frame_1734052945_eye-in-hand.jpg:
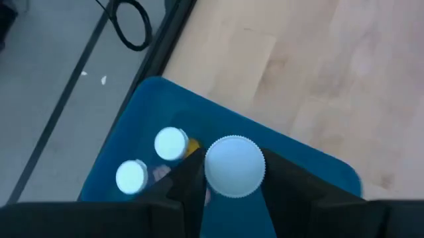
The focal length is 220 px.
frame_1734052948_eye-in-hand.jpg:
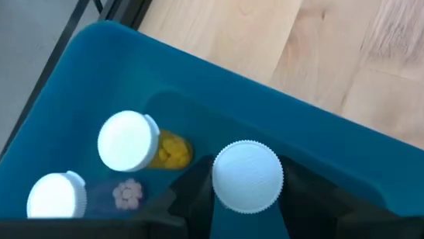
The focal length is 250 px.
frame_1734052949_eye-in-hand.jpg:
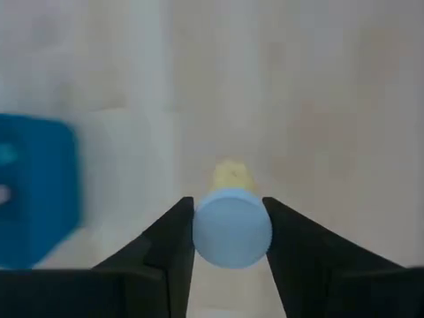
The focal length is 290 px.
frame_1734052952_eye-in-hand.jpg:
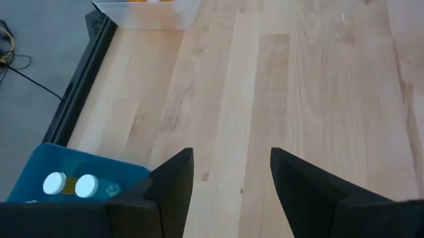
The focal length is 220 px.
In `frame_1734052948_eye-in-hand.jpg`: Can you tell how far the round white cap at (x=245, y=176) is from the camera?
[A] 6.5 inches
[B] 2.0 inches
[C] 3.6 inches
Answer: C
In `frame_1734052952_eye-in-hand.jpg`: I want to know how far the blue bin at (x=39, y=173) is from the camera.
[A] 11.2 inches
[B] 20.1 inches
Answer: A
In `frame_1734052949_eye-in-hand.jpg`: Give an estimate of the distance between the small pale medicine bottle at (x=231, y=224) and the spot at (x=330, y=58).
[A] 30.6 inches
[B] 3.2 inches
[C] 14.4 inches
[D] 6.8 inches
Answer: D
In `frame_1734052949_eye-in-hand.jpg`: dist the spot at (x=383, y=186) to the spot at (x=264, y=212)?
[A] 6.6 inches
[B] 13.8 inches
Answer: A
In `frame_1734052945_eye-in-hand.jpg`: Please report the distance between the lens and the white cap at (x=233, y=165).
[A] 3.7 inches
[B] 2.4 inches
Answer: A
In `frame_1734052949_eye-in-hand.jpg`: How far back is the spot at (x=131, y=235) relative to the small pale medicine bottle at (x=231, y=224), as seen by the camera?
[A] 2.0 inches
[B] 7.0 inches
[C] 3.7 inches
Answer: B
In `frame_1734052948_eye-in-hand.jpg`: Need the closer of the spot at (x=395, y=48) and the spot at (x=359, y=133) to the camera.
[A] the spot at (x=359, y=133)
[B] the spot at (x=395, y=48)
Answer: A
